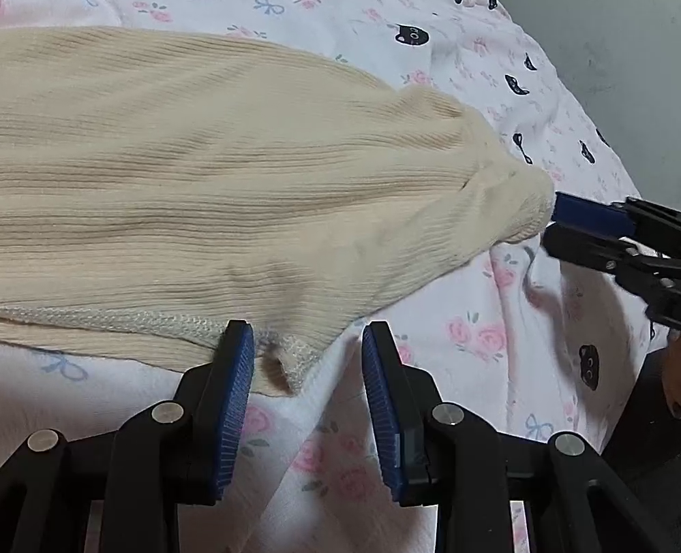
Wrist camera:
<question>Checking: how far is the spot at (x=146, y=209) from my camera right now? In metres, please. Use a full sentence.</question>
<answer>The range from the camera to the spot at (x=146, y=209) is 0.116 metres.</answer>
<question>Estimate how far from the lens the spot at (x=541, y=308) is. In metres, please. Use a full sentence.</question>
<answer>In this image, the depth of the spot at (x=541, y=308) is roughly 0.224 metres.</answer>
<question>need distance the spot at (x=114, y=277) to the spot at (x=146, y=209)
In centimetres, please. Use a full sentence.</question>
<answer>Measured point to point, the spot at (x=114, y=277) and the spot at (x=146, y=209) are 2.5 centimetres apart.</answer>
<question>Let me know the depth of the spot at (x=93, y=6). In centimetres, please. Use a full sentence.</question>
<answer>The camera is separated from the spot at (x=93, y=6) by 14.5 centimetres.</answer>
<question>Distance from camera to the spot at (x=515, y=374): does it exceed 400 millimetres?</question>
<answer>No</answer>
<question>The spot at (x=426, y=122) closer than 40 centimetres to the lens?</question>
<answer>Yes</answer>
